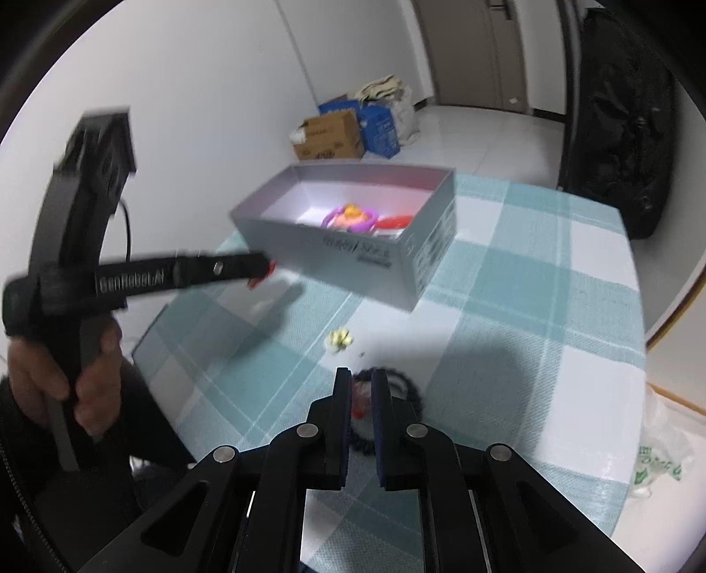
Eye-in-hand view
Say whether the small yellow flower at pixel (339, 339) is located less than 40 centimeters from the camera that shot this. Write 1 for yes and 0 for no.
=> 1
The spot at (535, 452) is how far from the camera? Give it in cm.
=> About 10.6 centimeters.
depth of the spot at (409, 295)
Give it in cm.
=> I'd estimate 17.2 centimeters.
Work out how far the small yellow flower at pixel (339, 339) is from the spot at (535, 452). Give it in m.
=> 0.140 meters or so.
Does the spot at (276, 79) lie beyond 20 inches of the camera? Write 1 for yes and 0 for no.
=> 1
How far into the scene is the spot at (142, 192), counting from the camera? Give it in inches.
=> About 25.2 inches.
